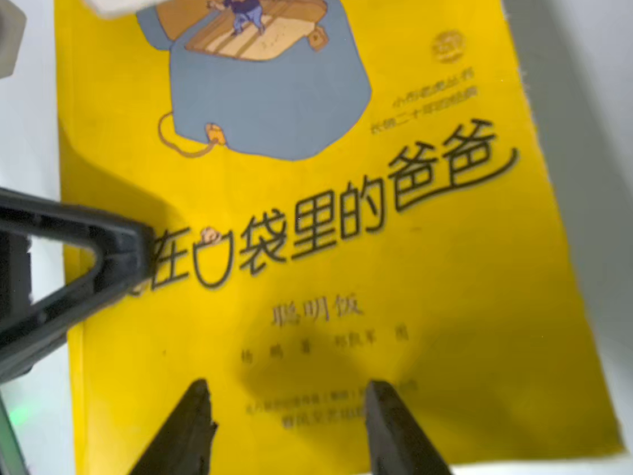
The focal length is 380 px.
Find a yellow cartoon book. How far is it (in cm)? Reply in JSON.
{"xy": [297, 116], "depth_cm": 11.1}
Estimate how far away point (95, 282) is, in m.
0.110
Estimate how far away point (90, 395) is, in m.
0.116
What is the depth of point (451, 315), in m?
0.091
